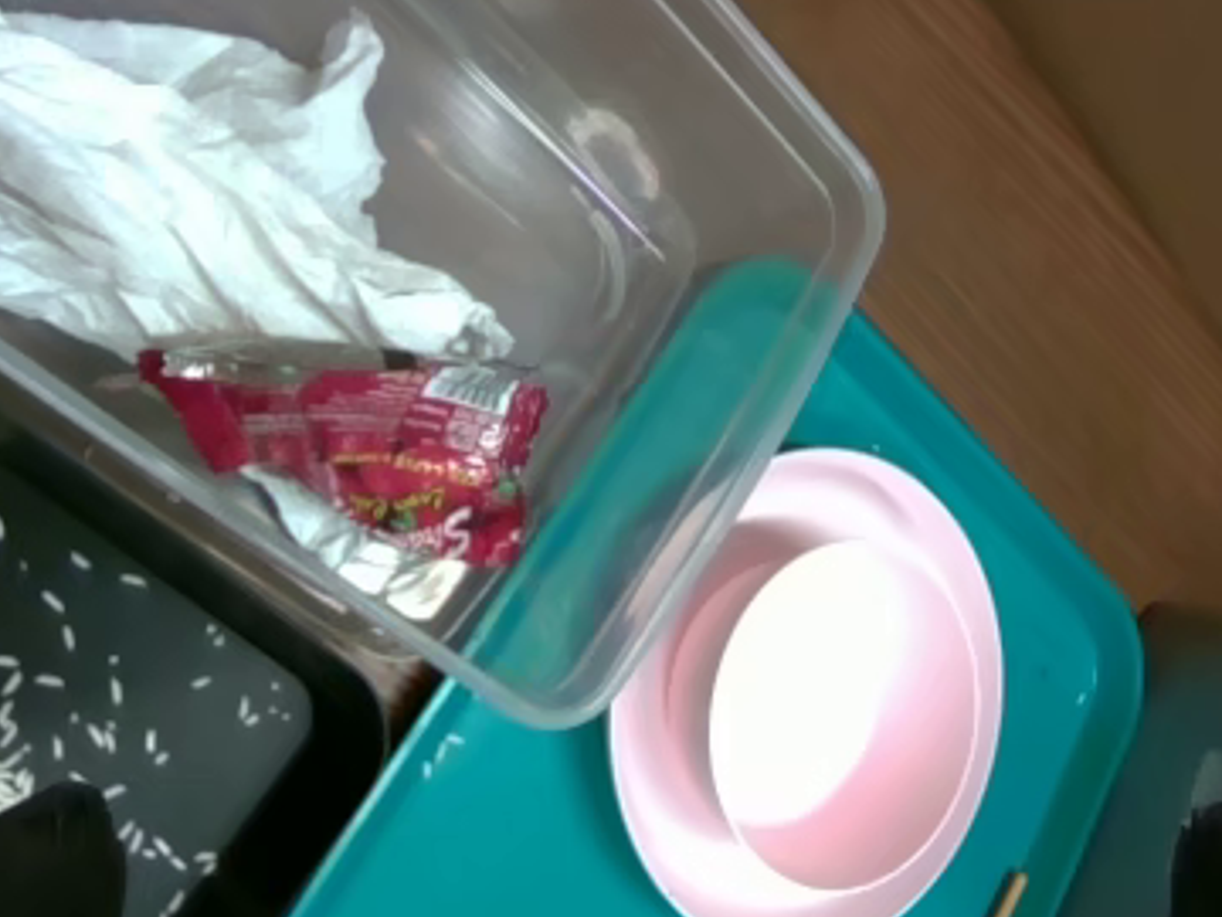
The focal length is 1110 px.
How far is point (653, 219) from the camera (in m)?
0.39
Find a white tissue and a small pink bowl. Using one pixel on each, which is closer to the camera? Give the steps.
White tissue: at (140, 168), depth ≈ 27.0 cm
Small pink bowl: at (846, 691), depth ≈ 43.7 cm
Compare the depths: 27.0 < 43.7
Closer: white tissue
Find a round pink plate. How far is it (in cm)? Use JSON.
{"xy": [833, 497], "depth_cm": 42.5}
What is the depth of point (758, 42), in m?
0.30
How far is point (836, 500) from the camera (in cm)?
42.6
